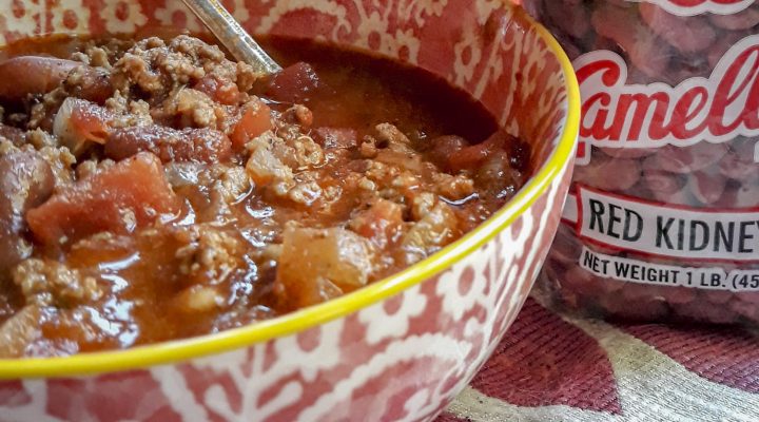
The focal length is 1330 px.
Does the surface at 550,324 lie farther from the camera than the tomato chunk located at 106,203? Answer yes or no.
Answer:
Yes.
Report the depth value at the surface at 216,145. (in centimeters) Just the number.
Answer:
24.6
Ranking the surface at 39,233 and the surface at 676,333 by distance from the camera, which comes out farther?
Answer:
surface at 676,333
